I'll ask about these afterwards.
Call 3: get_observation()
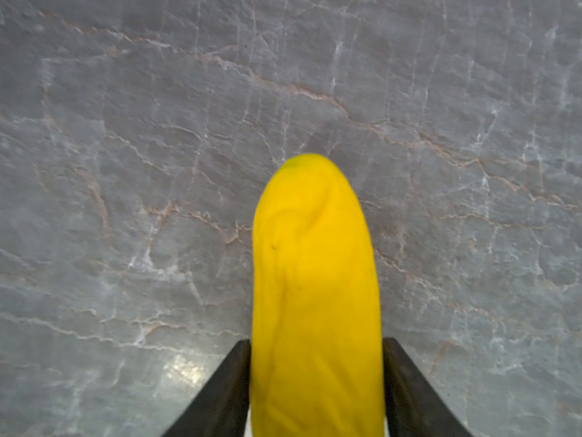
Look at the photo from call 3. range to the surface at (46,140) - 0.115 m
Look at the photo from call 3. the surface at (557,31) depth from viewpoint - 0.108 m
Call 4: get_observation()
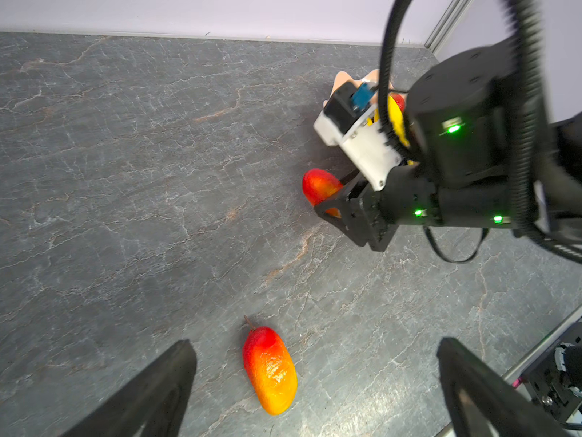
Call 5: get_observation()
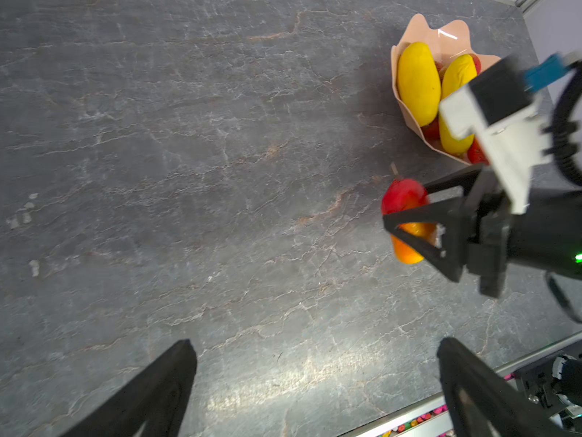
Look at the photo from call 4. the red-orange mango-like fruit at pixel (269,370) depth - 0.256 m
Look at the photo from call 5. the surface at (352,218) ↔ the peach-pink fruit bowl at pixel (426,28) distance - 0.326 m
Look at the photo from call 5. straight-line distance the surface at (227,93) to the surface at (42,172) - 0.220 m
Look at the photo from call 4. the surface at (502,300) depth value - 0.399 m
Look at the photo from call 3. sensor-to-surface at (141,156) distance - 0.114 m
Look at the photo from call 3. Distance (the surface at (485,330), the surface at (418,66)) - 0.122 m
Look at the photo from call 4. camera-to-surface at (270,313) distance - 0.318 m
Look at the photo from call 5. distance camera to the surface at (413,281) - 0.353 m
